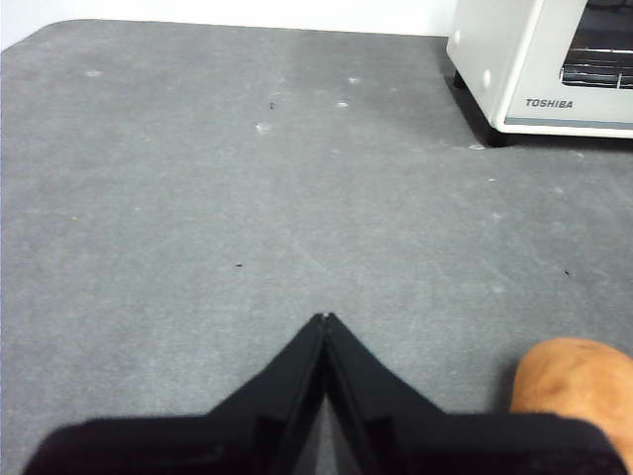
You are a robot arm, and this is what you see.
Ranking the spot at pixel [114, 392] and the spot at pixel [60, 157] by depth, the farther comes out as the spot at pixel [60, 157].
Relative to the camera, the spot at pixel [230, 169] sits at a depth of 38.3 cm.
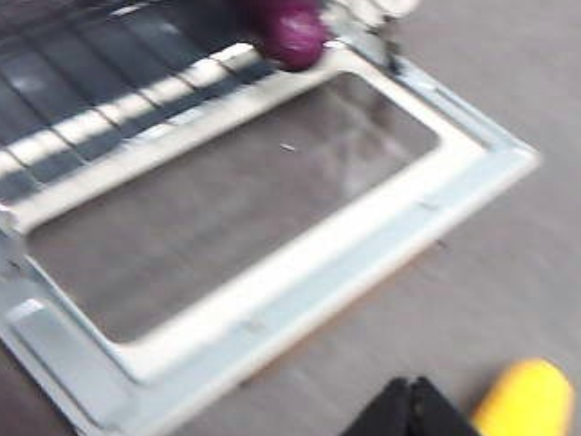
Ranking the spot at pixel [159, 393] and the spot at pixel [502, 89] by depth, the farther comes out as the spot at pixel [502, 89].
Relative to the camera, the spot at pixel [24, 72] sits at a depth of 51.7 cm.
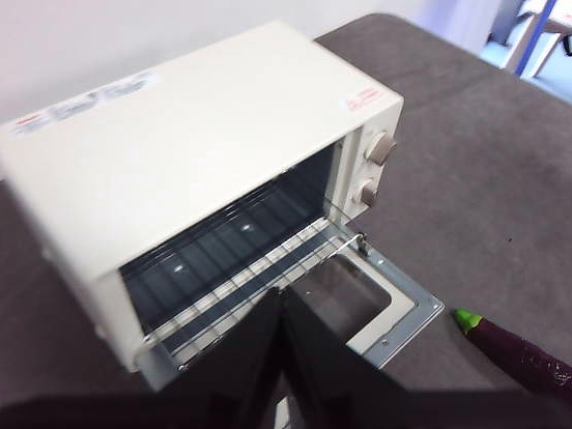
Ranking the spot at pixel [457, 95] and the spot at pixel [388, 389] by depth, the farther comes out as the spot at pixel [457, 95].
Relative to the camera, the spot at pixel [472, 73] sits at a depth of 90.2 cm.
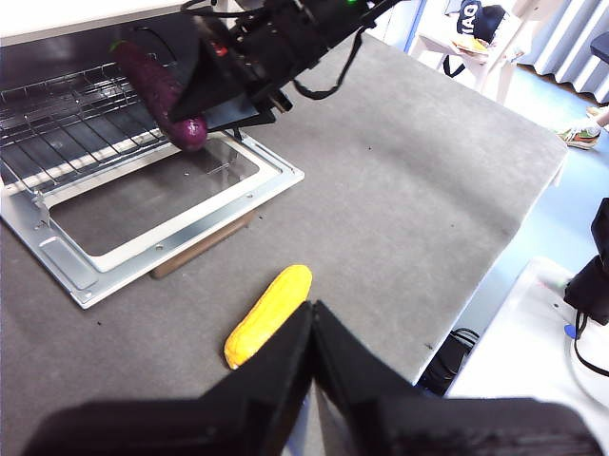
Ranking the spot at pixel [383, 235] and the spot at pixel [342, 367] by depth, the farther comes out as the spot at pixel [383, 235].
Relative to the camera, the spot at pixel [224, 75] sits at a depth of 36.2 cm.
